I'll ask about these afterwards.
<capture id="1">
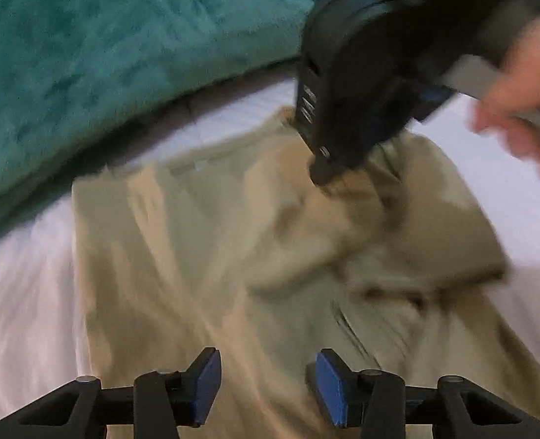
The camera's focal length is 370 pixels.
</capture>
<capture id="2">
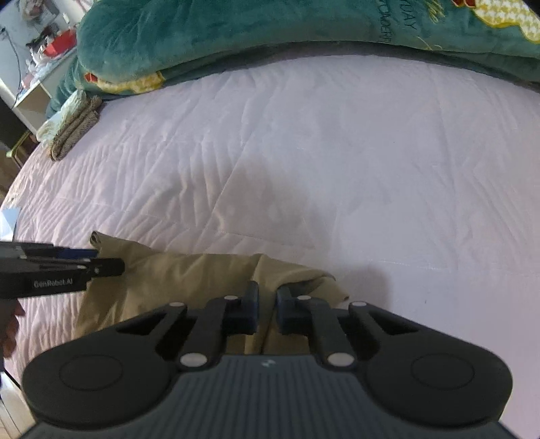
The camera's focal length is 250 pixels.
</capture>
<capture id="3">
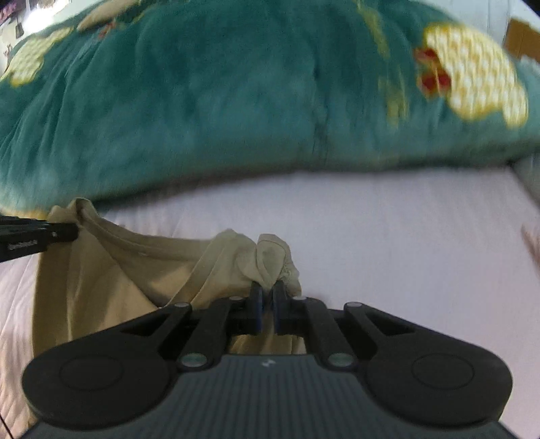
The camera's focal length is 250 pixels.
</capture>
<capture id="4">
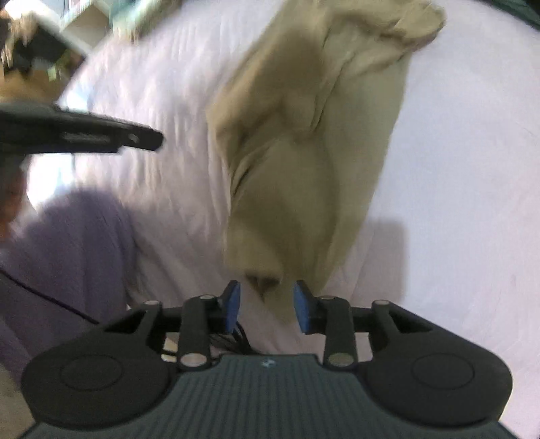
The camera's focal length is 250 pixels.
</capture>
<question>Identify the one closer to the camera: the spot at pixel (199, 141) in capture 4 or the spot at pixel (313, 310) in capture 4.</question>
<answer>spot at pixel (313, 310) in capture 4</answer>
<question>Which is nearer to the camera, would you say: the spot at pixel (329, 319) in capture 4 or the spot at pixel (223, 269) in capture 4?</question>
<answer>spot at pixel (329, 319) in capture 4</answer>
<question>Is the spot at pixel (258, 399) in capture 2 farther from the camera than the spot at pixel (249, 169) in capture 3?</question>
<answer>no</answer>
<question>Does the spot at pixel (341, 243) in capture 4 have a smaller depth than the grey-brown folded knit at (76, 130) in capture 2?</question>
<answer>yes</answer>
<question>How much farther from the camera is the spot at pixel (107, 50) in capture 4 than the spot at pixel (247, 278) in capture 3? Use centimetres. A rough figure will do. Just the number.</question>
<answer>38</answer>
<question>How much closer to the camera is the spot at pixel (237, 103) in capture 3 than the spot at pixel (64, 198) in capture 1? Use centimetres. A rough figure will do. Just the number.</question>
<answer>9</answer>
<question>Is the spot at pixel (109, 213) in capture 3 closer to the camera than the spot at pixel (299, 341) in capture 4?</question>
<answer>no</answer>
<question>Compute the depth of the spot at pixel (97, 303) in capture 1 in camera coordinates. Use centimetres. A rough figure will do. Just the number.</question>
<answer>21</answer>
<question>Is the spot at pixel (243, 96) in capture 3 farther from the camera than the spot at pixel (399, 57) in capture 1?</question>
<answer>yes</answer>
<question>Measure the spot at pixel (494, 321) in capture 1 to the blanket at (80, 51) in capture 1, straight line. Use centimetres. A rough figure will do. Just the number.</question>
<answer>40</answer>
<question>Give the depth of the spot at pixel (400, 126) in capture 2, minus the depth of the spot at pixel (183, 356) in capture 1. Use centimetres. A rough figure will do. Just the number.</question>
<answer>7</answer>
